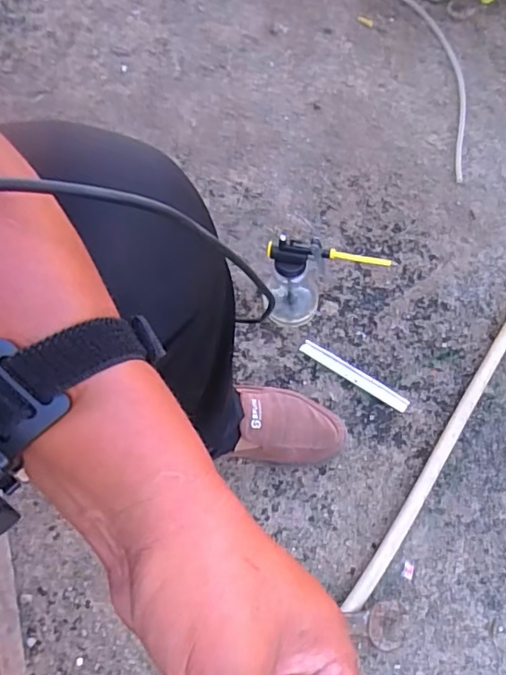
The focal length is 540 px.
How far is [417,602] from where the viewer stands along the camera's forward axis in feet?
1.980

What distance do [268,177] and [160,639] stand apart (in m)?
0.860

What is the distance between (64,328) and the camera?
232 millimetres

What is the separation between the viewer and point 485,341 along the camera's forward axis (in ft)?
2.440

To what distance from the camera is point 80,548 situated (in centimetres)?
69.8

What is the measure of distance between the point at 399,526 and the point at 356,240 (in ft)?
1.496

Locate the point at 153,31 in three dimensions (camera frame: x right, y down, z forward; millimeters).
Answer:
(-178, -580, 1185)

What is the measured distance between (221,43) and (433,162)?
19.63 inches

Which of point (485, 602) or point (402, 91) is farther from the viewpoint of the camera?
point (402, 91)

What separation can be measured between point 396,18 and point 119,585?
112.7 cm

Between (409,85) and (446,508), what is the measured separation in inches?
28.99

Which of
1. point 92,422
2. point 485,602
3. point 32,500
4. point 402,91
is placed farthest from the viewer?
point 402,91

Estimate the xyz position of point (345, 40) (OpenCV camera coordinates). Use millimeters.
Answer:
(182, -538, 1068)

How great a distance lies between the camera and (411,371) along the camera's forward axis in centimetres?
74.7

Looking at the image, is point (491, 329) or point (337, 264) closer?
point (491, 329)

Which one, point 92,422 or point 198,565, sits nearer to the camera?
point 198,565

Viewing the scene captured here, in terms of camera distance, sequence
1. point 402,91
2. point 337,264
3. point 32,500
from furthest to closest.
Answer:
point 402,91 → point 337,264 → point 32,500

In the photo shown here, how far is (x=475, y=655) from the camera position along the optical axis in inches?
22.15

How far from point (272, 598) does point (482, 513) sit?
1.823 ft

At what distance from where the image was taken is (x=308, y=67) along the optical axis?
1053 millimetres

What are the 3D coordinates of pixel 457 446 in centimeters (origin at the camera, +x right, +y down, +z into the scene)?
(27.9, 14.9, 68.6)

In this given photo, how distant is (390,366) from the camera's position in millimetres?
758

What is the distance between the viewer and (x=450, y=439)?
669mm
